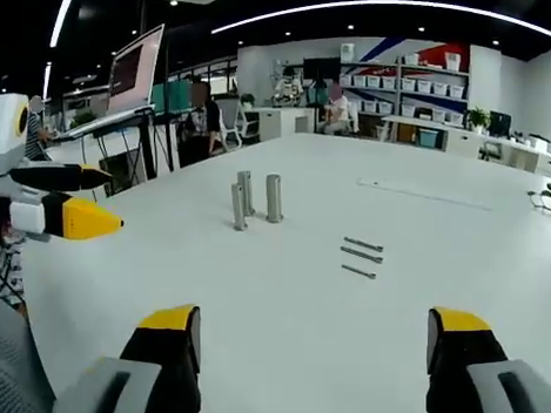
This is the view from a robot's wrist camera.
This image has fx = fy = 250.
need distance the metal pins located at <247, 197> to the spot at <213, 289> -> approx 17.0 cm
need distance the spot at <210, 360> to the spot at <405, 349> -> approx 15.0 cm
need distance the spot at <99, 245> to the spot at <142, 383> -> approx 29.4 cm
